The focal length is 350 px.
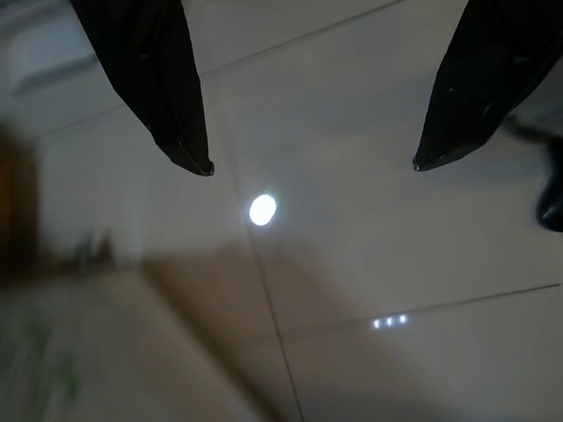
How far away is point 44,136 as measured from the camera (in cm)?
81.5

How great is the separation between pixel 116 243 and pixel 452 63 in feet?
2.739

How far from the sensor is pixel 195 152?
0.325ft

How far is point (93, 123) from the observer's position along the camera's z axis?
0.793 m

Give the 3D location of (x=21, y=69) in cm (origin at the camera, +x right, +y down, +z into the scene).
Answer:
(-60.8, -35.1, 81.5)

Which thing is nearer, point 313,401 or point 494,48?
point 494,48

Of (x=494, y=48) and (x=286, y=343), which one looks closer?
(x=494, y=48)

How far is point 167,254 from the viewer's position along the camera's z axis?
2.591 feet

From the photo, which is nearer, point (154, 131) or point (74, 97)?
point (154, 131)

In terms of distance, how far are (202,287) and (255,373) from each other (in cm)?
22.5

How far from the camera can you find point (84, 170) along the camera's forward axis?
2.614 ft

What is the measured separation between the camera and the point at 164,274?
0.799 m

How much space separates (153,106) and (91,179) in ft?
2.727

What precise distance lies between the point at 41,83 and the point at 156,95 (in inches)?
37.78

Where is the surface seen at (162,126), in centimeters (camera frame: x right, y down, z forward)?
(-2.7, -2.2, 8.1)

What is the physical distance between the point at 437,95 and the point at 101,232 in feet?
2.781

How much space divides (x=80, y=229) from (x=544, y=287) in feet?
3.131

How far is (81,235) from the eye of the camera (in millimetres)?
816

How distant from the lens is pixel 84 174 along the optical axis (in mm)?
800

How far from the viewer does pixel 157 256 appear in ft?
2.603

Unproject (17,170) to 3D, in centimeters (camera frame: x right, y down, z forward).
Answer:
(-64.2, -11.9, 84.6)
